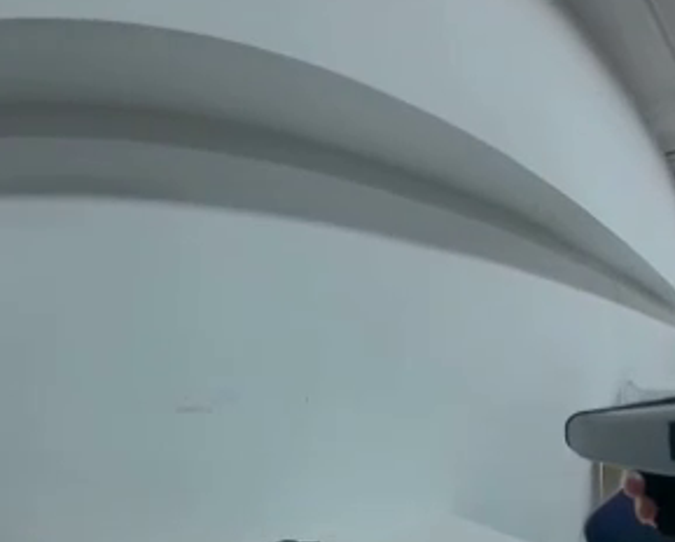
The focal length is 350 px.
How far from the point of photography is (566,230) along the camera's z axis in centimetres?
106.1

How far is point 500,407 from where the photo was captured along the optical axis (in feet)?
2.535

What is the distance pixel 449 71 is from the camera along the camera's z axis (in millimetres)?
650

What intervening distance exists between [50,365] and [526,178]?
3.045 ft

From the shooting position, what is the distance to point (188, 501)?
0.370m

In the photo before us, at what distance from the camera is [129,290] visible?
1.347 ft

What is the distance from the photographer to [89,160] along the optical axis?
0.424 metres

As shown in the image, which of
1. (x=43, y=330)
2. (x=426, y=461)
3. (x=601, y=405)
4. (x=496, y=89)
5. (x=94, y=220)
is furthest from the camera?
(x=601, y=405)

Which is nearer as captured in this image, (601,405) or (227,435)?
(227,435)

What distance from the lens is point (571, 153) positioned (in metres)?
0.936

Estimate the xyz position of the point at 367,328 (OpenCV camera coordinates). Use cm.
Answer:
(5.3, 9.6, 60.2)

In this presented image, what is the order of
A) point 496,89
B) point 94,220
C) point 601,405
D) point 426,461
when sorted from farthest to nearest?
point 601,405, point 496,89, point 426,461, point 94,220

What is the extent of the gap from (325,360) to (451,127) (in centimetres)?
44.2

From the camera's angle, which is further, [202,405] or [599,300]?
[599,300]

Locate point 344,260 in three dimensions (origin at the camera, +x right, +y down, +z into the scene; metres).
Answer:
(0.012, -0.018, 0.607)

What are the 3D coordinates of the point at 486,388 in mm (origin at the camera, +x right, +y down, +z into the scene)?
(346, 251, 753)

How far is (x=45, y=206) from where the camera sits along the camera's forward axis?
0.378 meters

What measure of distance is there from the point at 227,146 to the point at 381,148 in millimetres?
277

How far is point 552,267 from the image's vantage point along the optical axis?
3.452ft

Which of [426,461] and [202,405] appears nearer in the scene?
[202,405]

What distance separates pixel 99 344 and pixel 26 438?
0.491 ft

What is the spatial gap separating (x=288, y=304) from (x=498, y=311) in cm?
55.1

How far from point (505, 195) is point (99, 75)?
32.84 inches
